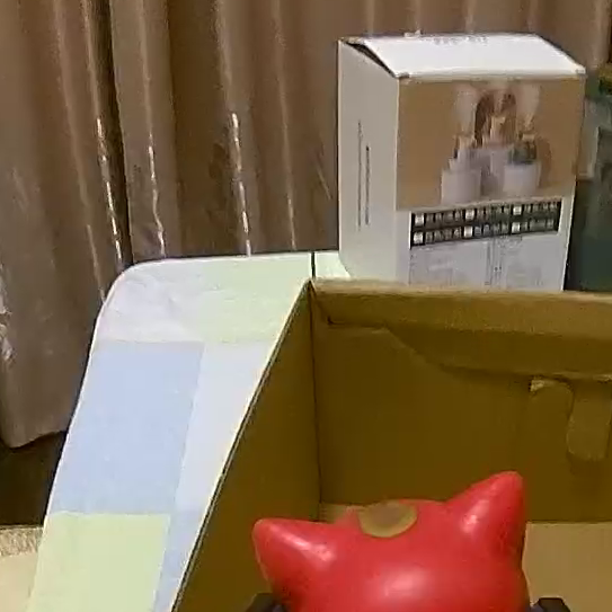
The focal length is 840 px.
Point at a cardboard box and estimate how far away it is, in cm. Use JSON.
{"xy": [457, 129], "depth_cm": 49.9}
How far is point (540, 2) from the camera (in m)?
1.39
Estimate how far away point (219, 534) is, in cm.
24.3
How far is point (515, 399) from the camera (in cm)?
38.4
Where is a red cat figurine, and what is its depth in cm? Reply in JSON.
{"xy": [407, 602], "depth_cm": 13.4}
